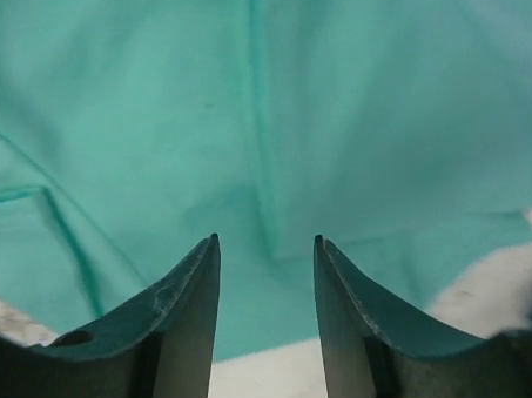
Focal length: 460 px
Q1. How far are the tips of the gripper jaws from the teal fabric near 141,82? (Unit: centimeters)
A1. Approximately 10.6 centimeters.

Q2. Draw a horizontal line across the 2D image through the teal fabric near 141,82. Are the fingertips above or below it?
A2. Below.

